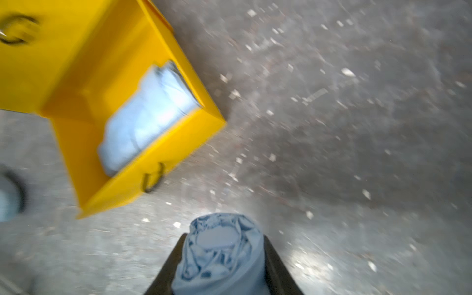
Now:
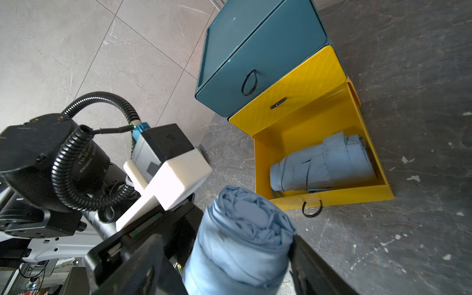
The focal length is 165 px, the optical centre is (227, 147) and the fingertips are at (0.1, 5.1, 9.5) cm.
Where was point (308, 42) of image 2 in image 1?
out of view
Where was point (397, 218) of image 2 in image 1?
[234, 142]
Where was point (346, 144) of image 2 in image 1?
[158, 76]
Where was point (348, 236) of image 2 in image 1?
[205, 185]
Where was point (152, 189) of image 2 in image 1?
out of view
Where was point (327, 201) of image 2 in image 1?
[171, 159]
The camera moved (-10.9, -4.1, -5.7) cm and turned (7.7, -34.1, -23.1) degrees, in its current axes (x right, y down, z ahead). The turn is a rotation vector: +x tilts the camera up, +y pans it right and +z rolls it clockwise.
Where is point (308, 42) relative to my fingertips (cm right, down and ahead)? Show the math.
Same point in image 1: out of view, so can't triangulate
Depth ~ 20.1 cm
Right of the camera ~ 9.9 cm
Down from the camera ~ -12.0 cm
From the fingertips = (right, down, depth) - fingertips = (9.9, -12.0, 20.1) - (0.1, 5.1, 9.5) = (9.8, -17.1, 10.6) cm
Would the fingertips close on that exact spot? no
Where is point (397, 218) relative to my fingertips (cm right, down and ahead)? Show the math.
Same point in image 1: (234, 142)
Lens distortion: small
Without the rotation = (234, 142) rotated by (-7.7, 34.1, 23.1) degrees = (343, 193)
Disparity in x = 343 - 397 = -54 px
Pixels from centre = 343 - 227 = 116 px
Depth = (focal length * move right - pixels from centre * move ahead) / disparity = (165 * (-10.9) - 116 * (-5.7)) / (-54) = (-1798.5 - (-661.2)) / (-54) = -1137.3 / (-54) = 21.1 cm
Right of the camera ~ 21.8 cm
Down from the camera ~ 8.5 cm
From the fingertips = (right, down, depth) - fingertips = (21.8, 8.5, 21.1) - (0.1, 5.1, 9.5) = (21.7, 3.4, 11.6) cm
Would the fingertips close on that exact spot? no
